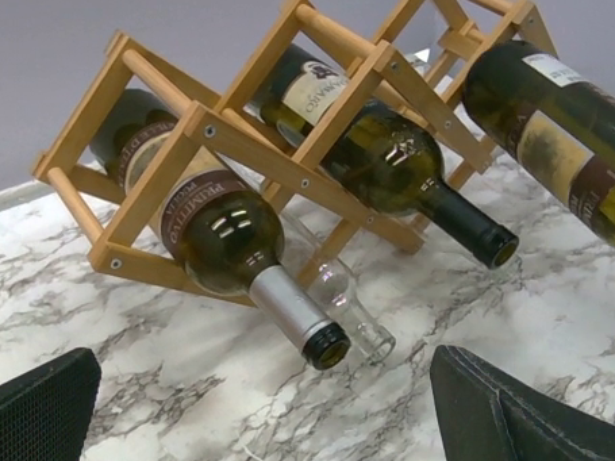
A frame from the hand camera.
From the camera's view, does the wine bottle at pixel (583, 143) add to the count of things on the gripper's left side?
no

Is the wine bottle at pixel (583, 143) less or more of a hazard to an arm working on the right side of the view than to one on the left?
more

